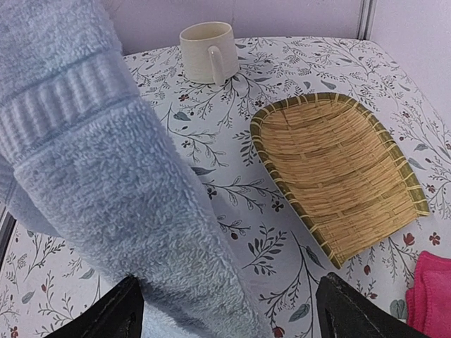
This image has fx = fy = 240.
Question: From the wrist cam's point of view, where is the light blue towel at x=91, y=154 relative to the gripper's aim, horizontally and vertically?
A) left by 47 mm, down by 60 mm
B) right by 47 mm, up by 60 mm
C) left by 47 mm, up by 60 mm
D) right by 47 mm, down by 60 mm
Answer: C)

Question: With 300 mm more along my pointing direction, would I still be short of the basket at x=339, y=168?
A) No
B) Yes
Answer: A)

Question: What is the remaining forward travel for the fingers to reach the light blue towel at x=91, y=154? (Unit: mm)
Answer: 5 mm

